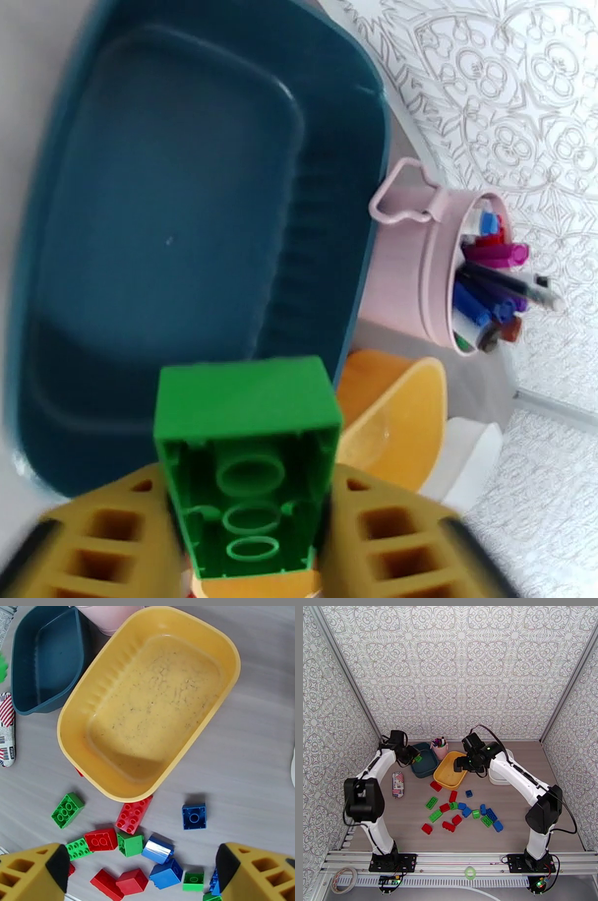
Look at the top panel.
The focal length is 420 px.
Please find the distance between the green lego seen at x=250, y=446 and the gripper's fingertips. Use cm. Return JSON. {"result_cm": 3.2}
